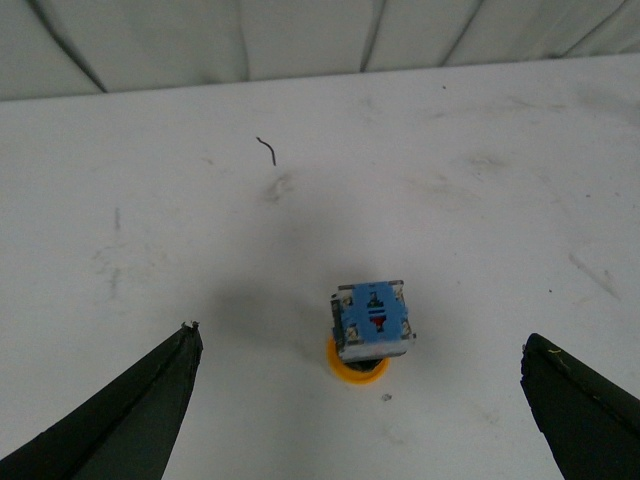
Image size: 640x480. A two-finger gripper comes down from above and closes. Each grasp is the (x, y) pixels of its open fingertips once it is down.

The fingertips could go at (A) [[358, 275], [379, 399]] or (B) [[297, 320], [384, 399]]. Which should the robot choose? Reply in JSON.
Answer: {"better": "A", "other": "slips"}

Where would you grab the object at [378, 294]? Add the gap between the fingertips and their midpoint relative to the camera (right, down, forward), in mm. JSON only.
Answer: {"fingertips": [[308, 337], [417, 329]], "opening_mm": 57, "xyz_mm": [22, 46, 208]}

